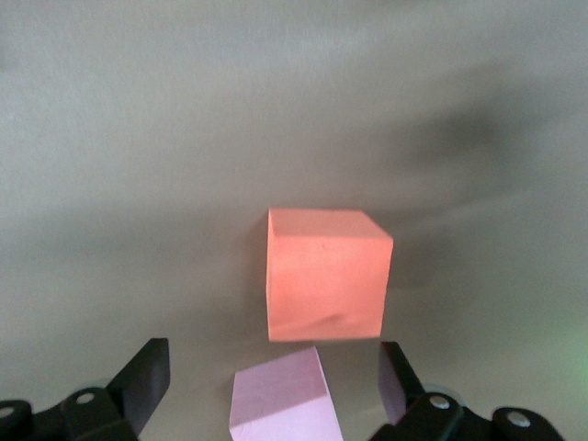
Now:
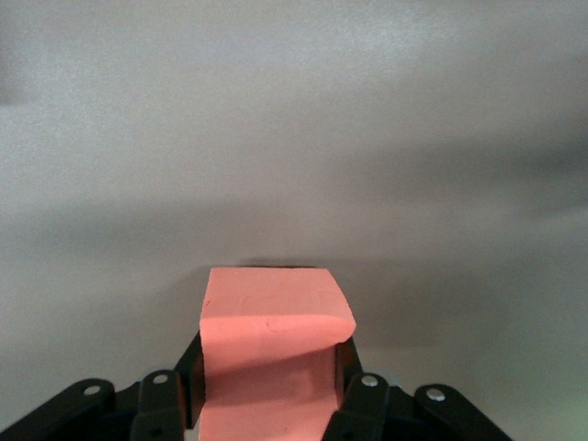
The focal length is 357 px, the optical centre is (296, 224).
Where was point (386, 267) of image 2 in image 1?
[357, 200]
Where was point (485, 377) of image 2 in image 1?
[457, 295]
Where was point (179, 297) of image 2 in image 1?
[171, 244]
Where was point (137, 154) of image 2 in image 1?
[117, 112]
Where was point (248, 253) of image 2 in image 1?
[230, 197]
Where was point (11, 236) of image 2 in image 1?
[7, 200]
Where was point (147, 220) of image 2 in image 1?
[133, 173]
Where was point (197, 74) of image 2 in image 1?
[164, 31]
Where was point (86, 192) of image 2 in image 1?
[74, 152]
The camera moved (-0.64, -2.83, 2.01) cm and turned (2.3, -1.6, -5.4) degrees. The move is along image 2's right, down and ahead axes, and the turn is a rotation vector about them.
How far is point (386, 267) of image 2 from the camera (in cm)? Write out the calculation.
In image 1: (357, 200)
Lens distortion: small
With the camera's turn undone = (357, 200) rotated by (-2.3, 1.6, 5.4) degrees = (369, 221)
Parallax in y = 221 − 267 = -46 px
Pixels from centre = 221 − 224 = -3 px
Depth = (focal length × move down − pixels from centre × move ahead) / parallax = (357 × (-2.83) − (-3) × 2.01) / (-46) = (-1010.31 − (-6.03)) / (-46) = -1004.28 / (-46) = 21.8 cm
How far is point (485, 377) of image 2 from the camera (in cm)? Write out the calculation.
In image 1: (457, 295)
Lens distortion: small
With the camera's turn undone = (457, 295) rotated by (-2.3, 1.6, 5.4) degrees = (462, 327)
Parallax in y = 327 − 377 = -50 px
Pixels from centre = 327 − 224 = 103 px
Depth = (focal length × move down − pixels from centre × move ahead) / parallax = (357 × (-2.83) − 103 × 2.01) / (-50) = (-1010.31 − 207.03) / (-50) = -1217.34 / (-50) = 24.3 cm
